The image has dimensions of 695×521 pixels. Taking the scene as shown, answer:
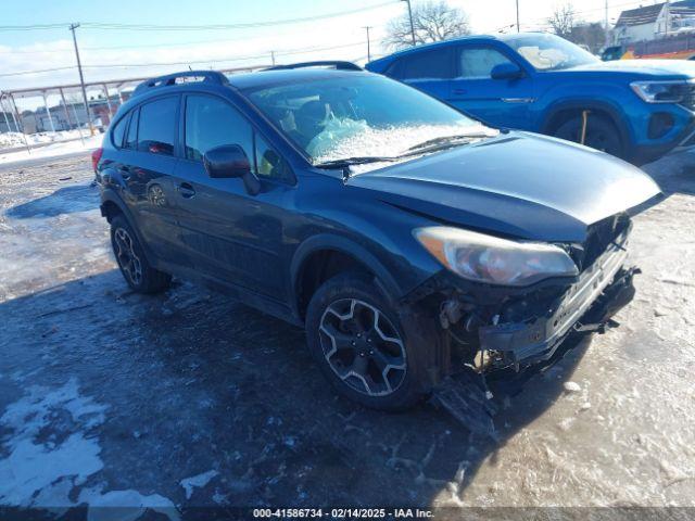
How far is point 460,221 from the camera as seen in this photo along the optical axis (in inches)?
95.7

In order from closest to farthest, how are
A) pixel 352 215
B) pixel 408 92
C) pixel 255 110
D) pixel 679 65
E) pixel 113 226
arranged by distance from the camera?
pixel 352 215, pixel 255 110, pixel 408 92, pixel 113 226, pixel 679 65

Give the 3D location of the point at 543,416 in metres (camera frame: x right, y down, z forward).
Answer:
(0.99, 0.79, 2.72)

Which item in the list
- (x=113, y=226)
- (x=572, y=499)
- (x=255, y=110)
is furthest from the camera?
(x=113, y=226)

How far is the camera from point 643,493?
2.21m

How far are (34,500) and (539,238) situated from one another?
8.62 feet

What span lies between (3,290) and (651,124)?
719 cm

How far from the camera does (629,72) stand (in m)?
5.98

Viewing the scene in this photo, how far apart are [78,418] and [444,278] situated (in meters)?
2.33

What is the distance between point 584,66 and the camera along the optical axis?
6.61 meters

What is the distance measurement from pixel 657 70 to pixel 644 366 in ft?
14.4

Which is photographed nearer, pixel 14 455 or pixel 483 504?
pixel 483 504

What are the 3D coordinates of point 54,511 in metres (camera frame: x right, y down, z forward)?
(-1.34, 1.15, 2.46)

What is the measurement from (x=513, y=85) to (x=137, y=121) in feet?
15.1

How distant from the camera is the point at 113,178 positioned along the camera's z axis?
475cm

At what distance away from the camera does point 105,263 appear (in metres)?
6.22

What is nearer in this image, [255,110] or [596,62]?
[255,110]

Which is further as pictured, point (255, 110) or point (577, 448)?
point (255, 110)

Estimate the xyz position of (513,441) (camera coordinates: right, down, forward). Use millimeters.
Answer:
(790, 863, 2566)

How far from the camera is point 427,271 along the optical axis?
2.37 meters

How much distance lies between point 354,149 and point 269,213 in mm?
629

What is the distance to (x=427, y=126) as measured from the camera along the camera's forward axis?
12.0 feet

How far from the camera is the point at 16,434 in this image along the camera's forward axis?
3.08m
